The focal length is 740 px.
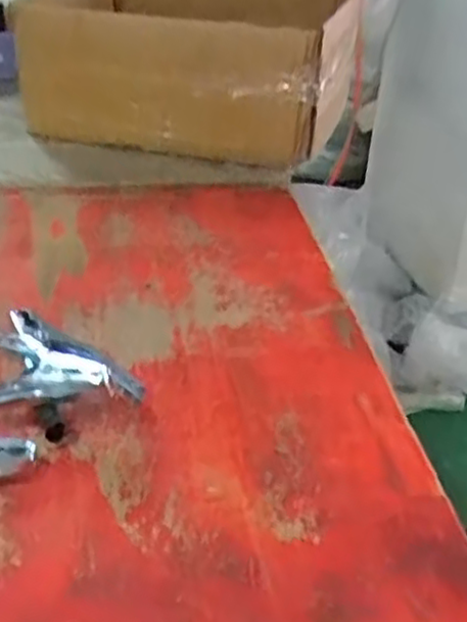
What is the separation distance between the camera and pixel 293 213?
2.731 feet

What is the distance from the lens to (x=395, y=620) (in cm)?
41.7

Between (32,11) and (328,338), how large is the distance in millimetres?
603

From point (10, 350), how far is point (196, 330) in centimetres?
15.4

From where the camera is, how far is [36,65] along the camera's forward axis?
3.194 ft

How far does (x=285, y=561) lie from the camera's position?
0.433 m

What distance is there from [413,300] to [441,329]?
4.52 inches

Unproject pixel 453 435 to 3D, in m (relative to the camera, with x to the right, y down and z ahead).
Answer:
(0.538, 0.306, 1.849)

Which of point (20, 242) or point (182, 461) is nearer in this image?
point (182, 461)

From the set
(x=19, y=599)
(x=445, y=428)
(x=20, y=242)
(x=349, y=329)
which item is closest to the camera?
(x=19, y=599)

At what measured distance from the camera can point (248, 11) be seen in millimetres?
1202

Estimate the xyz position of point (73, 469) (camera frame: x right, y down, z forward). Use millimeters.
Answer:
(-104, 103, 480)

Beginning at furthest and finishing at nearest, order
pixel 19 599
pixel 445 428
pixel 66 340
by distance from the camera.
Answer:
pixel 445 428, pixel 66 340, pixel 19 599

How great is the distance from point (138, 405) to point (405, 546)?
20.5 cm

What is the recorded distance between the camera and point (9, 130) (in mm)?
990

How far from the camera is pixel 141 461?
1.604ft

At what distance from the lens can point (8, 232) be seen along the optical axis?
0.748m

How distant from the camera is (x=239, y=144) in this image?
93.9cm

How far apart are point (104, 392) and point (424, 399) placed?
1521 millimetres

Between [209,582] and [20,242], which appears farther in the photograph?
[20,242]

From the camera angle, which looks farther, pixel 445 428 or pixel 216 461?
pixel 445 428

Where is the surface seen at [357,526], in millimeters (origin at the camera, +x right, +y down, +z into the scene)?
(76, 132, 461)

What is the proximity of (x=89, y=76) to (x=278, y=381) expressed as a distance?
1.855 feet
